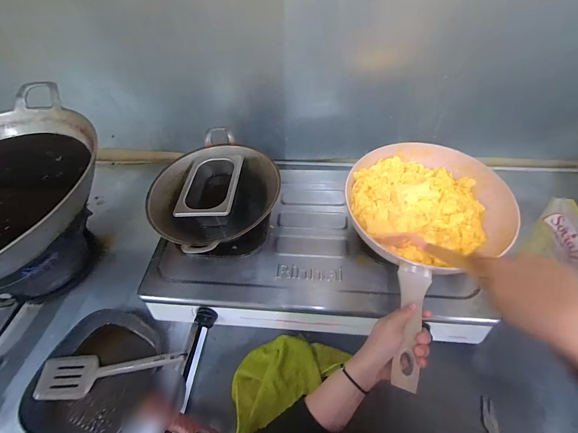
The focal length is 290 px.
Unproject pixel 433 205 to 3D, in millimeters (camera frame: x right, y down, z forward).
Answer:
(284, -21, 566)

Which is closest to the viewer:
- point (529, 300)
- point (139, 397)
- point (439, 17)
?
point (529, 300)

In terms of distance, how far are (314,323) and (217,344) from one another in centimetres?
21.3

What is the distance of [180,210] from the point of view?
1.815ft

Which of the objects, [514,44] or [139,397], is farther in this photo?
[514,44]

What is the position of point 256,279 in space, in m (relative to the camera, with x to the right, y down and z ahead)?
(-0.065, 0.128, 0.584)

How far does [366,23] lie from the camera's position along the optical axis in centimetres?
64.1

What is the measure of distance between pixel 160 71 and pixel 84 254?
55.4cm

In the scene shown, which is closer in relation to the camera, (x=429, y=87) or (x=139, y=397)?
(x=139, y=397)

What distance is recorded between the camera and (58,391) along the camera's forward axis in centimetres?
53.2

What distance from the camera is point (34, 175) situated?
0.628 m

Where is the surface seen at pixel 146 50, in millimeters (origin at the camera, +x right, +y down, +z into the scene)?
(-396, -462, 803)

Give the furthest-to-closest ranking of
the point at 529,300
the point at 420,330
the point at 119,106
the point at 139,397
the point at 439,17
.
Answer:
the point at 119,106, the point at 439,17, the point at 139,397, the point at 420,330, the point at 529,300

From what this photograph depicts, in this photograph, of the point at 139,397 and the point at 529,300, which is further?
the point at 139,397

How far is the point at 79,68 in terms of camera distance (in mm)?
787

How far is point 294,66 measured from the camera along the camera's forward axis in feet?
2.317

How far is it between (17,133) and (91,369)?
2.036ft

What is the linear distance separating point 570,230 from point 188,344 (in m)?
0.727

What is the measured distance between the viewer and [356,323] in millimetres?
560

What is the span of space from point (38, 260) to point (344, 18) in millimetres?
830

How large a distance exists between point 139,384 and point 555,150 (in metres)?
1.209

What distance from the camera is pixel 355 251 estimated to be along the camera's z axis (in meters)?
0.600

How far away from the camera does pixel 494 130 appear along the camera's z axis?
0.809 meters
